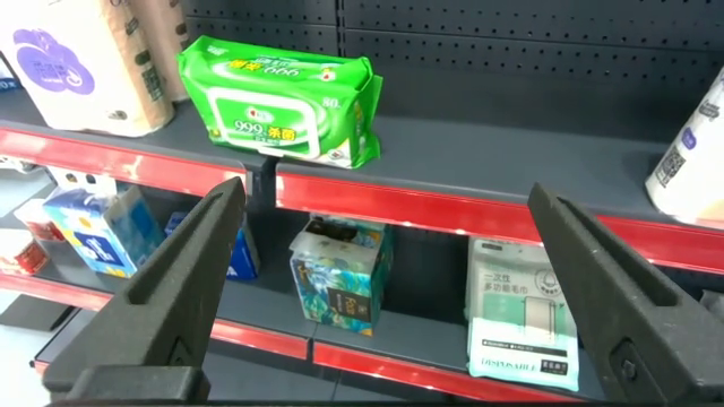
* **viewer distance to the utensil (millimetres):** utensil not found
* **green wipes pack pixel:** (x=283, y=96)
